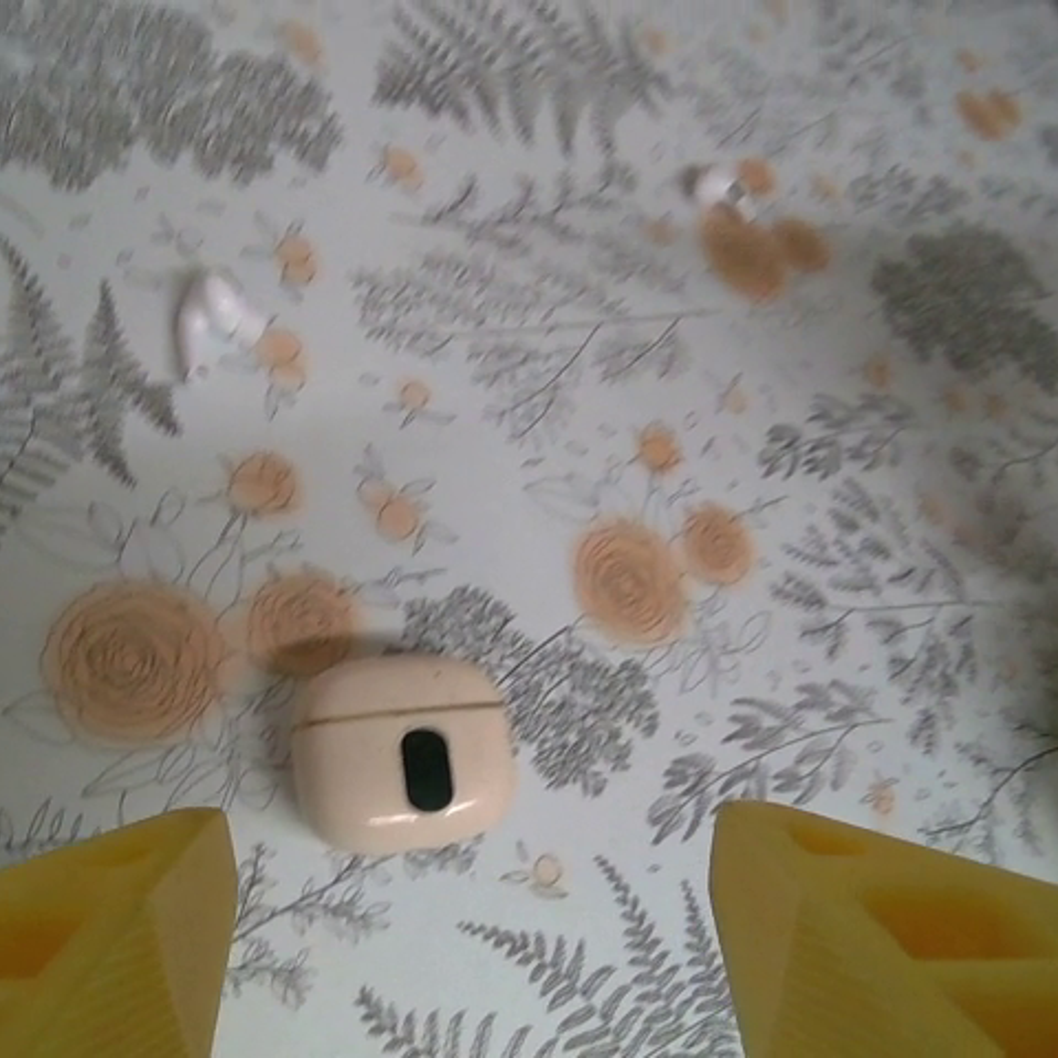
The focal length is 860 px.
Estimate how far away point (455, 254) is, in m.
0.29
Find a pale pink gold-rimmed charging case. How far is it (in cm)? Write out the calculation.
Pixel: (402, 748)
Opposite edges: (293, 766), (510, 739)
Size in the image = √((510 − 293)² + (766 − 739)²) = 219 px
Physical size ≈ 5.2 cm
Distance from the camera = focal length × physical size ÷ size in the image = 860 × 5.2 ÷ 219 = 20.4 cm
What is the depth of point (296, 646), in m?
0.22
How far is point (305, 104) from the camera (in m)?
0.29
